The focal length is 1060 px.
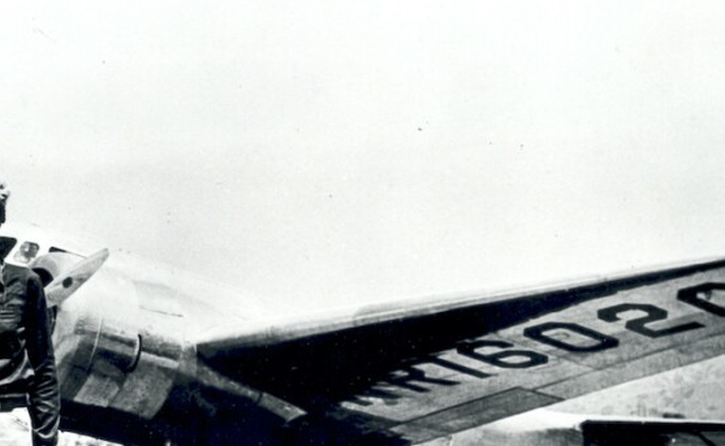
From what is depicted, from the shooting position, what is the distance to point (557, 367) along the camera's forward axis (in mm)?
7313

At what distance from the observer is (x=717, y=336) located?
6295 millimetres

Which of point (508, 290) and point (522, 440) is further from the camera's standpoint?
point (522, 440)

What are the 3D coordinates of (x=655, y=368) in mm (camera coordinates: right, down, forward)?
(1914, 956, 7019)

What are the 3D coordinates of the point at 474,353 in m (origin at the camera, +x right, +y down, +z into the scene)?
(0.77, 0.90, 7.33)

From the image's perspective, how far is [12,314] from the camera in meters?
3.58

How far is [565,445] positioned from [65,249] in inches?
219

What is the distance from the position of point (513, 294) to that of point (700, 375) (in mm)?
17574

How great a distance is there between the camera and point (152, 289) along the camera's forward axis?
7.73 metres

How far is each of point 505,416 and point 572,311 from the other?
89.7 inches

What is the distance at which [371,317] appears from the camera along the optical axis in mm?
7036

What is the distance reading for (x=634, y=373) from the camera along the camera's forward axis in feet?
23.3

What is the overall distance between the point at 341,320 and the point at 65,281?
6.15 feet

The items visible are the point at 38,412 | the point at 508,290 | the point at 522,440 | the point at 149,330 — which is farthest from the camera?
the point at 522,440

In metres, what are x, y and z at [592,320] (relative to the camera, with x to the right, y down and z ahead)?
(1.40, 0.60, 6.52)

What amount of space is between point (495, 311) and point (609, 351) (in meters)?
0.85

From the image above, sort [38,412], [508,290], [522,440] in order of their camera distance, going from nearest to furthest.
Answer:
1. [38,412]
2. [508,290]
3. [522,440]

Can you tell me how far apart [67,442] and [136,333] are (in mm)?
3731

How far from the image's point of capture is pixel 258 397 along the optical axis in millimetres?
8048

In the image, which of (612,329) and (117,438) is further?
(117,438)

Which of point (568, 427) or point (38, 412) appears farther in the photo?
point (568, 427)

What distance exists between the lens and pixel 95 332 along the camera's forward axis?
7.18 metres

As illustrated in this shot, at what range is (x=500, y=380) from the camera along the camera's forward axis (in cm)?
778
